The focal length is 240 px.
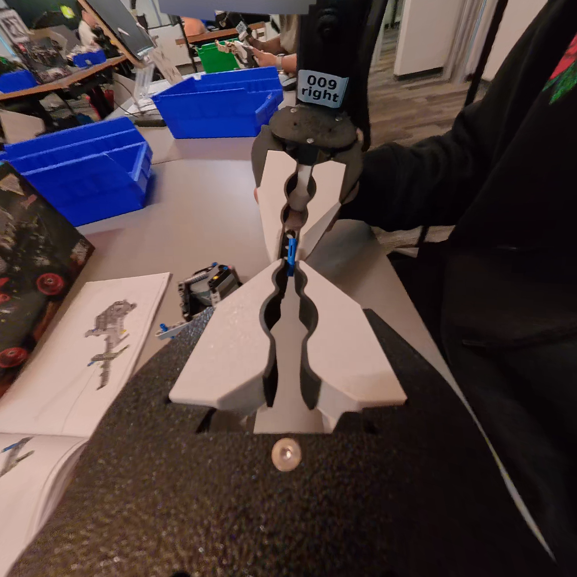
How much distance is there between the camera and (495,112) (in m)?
0.239

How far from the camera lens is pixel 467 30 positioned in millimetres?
2594

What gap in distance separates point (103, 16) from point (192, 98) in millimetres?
554

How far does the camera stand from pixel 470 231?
0.222 meters

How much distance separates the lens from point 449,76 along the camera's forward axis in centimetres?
295.3

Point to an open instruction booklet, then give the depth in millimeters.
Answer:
(93, 343), 277 millimeters

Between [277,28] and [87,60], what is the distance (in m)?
2.485

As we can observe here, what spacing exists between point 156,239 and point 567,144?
1.494 feet

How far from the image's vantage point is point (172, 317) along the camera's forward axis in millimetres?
286

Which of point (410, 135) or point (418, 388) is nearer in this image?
point (418, 388)

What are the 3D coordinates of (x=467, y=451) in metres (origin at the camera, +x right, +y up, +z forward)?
(0.040, -0.037, 0.054)

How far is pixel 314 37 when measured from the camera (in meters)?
0.163

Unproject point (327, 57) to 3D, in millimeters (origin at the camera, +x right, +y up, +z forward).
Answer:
(28, 166, 174)

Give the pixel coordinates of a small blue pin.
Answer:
[291, 254]

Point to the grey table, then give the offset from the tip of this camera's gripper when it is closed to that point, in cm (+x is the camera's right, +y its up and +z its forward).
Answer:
[203, 224], offset (-14.1, 9.0, 24.7)

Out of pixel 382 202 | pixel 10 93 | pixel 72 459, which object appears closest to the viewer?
pixel 72 459

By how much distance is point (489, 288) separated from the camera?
181mm

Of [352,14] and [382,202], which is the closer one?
[352,14]

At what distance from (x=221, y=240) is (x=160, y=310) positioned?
0.440 feet

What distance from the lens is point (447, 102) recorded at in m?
2.528
